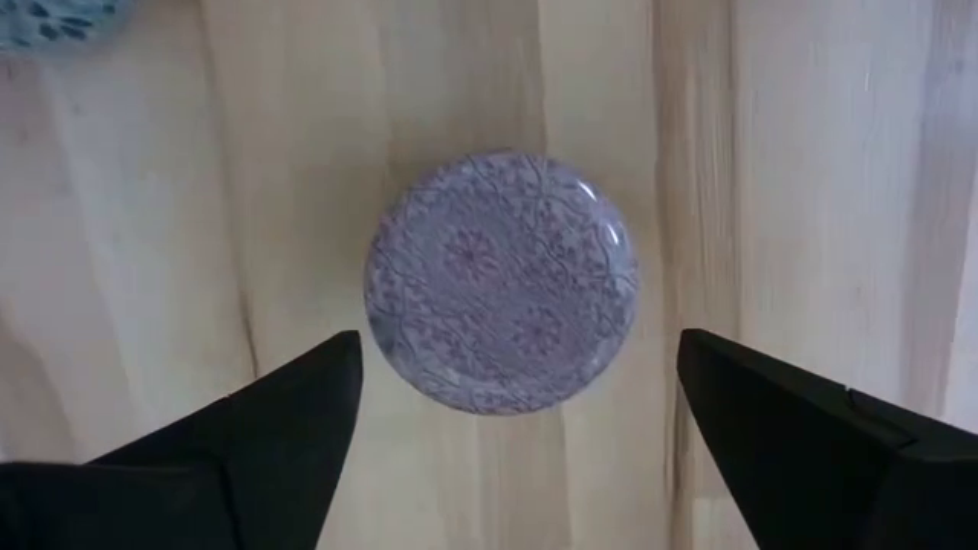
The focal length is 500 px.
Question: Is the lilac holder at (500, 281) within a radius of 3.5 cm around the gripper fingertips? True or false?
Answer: true

